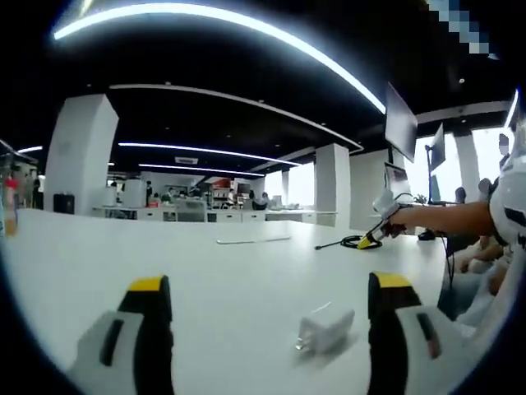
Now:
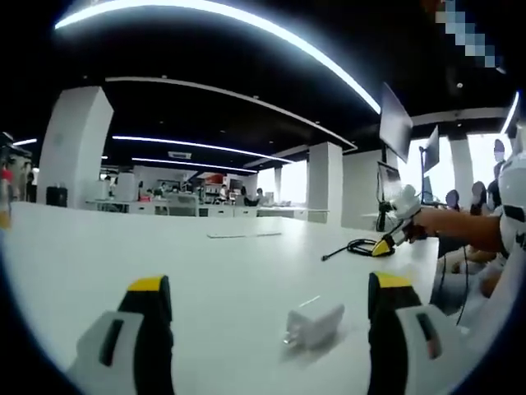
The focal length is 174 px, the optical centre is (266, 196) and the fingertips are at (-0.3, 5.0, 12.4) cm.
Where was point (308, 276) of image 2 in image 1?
[318, 281]
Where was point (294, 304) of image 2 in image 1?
[306, 311]
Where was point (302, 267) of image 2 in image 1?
[312, 271]
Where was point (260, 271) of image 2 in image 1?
[269, 278]
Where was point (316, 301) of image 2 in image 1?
[327, 307]
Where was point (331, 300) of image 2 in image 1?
[342, 306]
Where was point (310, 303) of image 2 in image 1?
[321, 309]
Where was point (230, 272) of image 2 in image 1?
[240, 279]
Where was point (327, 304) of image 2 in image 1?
[338, 310]
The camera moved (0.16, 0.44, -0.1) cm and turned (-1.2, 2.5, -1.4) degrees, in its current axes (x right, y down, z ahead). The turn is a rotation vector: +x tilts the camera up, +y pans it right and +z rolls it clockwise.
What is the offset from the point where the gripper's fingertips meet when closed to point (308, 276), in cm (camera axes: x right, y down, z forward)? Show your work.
Same point in image 1: (318, 281)
Lens distortion: too large to triangulate
Depth: about 28.9 cm
Right of the camera: about 7.8 cm
Down from the camera: about 14.6 cm
Offset = (right, down, depth) - fingertips = (7.8, 14.6, 28.9) - (-0.3, 5.0, 12.4) = (8.1, 9.6, 16.5) cm
Between the fingers? no
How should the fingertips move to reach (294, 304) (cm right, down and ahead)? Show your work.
Same point in image 1: (306, 311)
Lens distortion: too large to triangulate
Depth: about 19.4 cm
Right of the camera: about 3.7 cm
Down from the camera: about 14.2 cm
Offset = (right, down, depth) - fingertips = (3.7, 14.2, 19.4) - (-0.3, 5.0, 12.4) = (4.0, 9.2, 7.0) cm
Between the fingers? no
